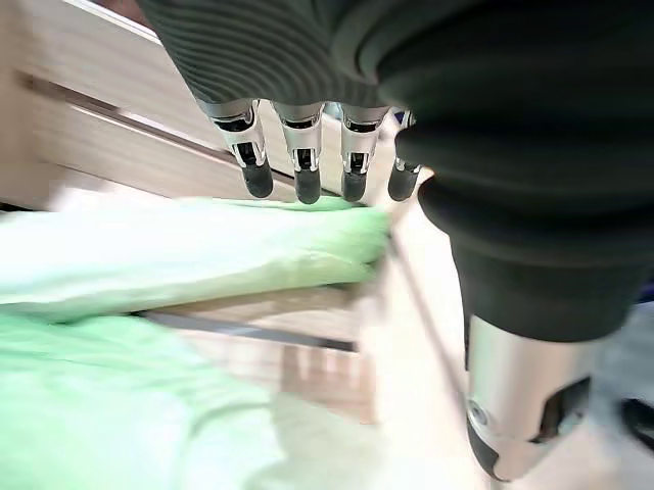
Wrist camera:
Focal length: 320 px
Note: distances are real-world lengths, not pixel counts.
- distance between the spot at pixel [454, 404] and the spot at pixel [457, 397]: 0.2 inches.
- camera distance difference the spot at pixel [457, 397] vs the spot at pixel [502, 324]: 7.0 inches.
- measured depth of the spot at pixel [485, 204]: 2.4 inches.
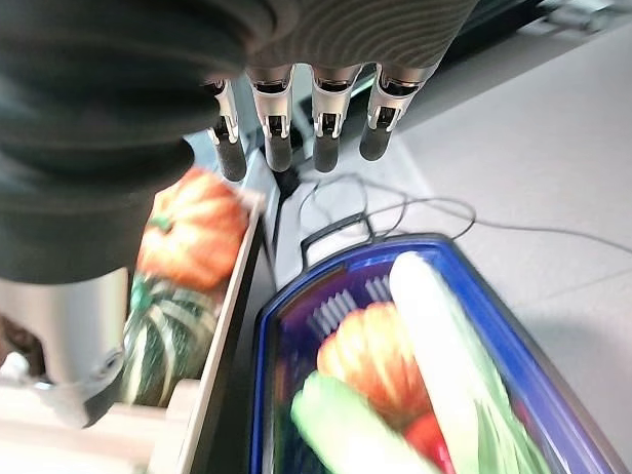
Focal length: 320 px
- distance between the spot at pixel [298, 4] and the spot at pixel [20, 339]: 4.1 inches.
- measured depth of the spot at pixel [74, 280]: 2.9 inches.
